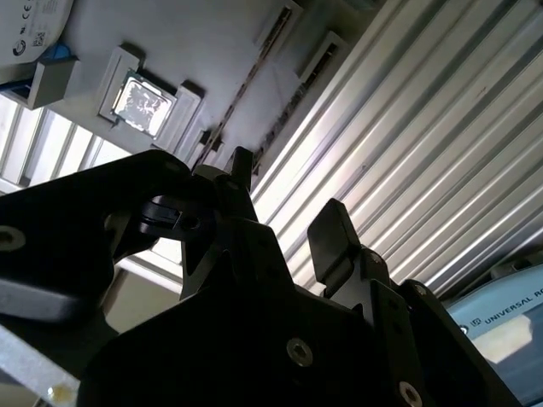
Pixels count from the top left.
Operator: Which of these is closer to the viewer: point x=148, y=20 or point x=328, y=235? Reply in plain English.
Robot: Going with point x=328, y=235.
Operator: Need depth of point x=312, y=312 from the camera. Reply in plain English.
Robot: The camera is 8.3 cm from point x=312, y=312.
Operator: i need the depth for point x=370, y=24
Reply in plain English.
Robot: It's 22.9 cm away.
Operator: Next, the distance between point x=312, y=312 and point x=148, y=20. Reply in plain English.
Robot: My estimate is 22.5 cm.
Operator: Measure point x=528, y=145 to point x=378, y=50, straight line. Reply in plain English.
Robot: roughly 15.1 cm
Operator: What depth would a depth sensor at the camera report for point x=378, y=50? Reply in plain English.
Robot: Estimated at 24.0 cm.
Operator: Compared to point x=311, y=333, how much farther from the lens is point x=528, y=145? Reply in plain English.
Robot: Estimated 20.5 cm.
